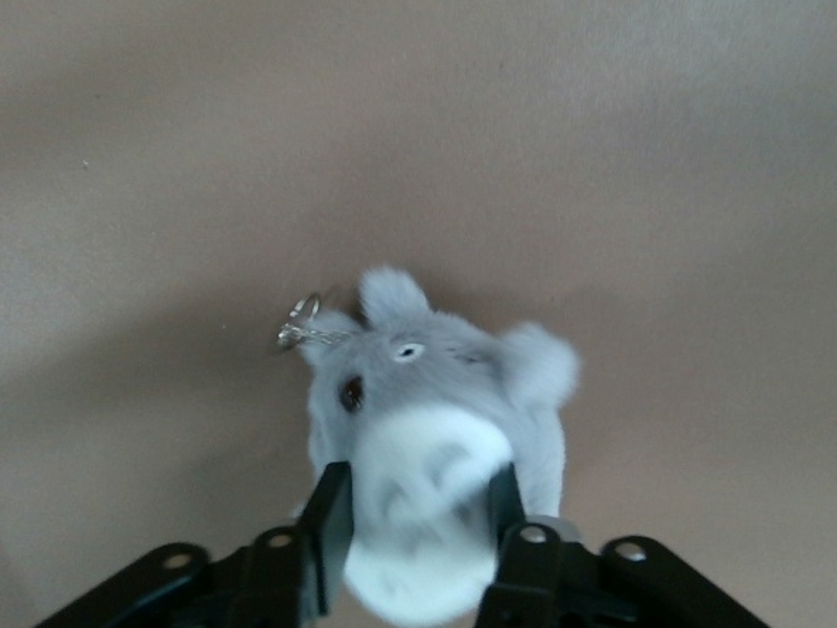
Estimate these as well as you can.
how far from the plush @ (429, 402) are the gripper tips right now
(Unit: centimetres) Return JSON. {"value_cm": 3}
